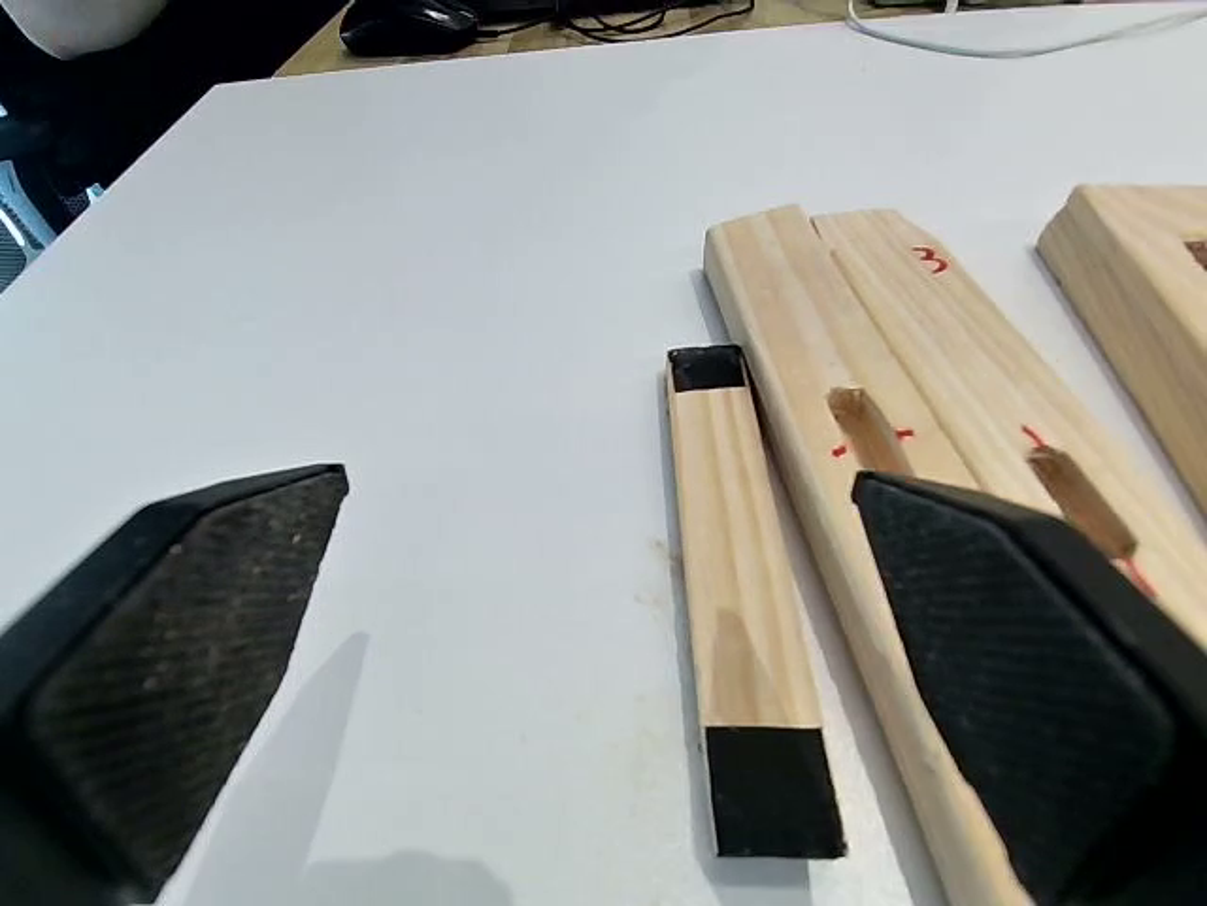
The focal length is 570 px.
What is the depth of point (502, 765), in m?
0.13
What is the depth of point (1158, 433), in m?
0.17
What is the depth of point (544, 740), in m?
0.13
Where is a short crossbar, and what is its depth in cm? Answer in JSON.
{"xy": [745, 603], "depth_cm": 13.6}
